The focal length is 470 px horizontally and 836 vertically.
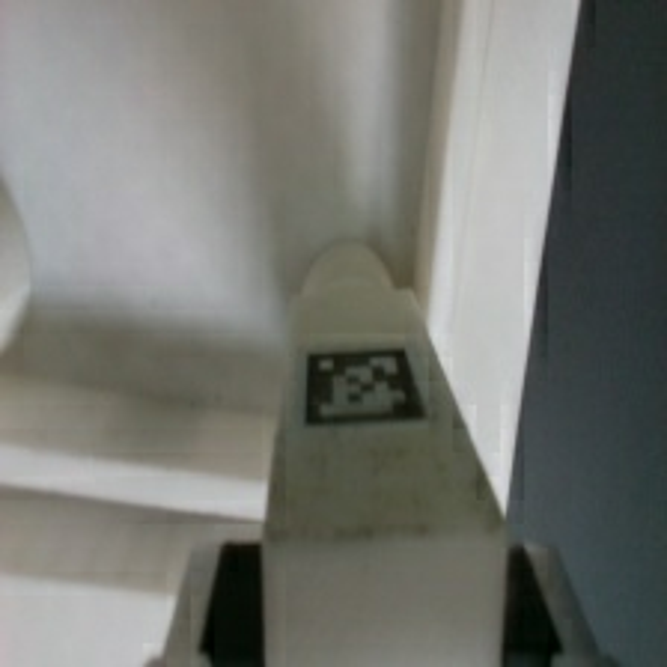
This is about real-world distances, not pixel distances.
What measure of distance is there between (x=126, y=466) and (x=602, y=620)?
168 mm

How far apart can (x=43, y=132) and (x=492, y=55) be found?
0.405 ft

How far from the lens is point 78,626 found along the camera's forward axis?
13.5 centimetres

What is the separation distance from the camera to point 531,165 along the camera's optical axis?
0.117 meters

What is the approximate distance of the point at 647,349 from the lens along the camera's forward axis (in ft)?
0.520

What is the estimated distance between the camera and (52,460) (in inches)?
4.88

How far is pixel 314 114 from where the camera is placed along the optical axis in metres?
0.138

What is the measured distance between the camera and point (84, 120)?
135 millimetres

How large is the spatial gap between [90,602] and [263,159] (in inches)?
3.41

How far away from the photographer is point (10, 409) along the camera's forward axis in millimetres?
133

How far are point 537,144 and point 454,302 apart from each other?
1.16 inches

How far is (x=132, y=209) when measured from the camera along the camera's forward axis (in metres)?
0.140

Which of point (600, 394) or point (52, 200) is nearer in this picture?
point (52, 200)

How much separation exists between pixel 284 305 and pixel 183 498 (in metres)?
0.044

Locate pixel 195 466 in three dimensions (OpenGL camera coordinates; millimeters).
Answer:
(-39, -21, -130)

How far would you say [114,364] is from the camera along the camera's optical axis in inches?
5.77

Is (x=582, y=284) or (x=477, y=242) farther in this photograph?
(x=582, y=284)

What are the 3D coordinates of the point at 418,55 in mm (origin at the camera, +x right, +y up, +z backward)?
(23, 45, -137)

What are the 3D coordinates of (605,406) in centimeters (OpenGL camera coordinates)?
(9.1, -1.5, -16.1)
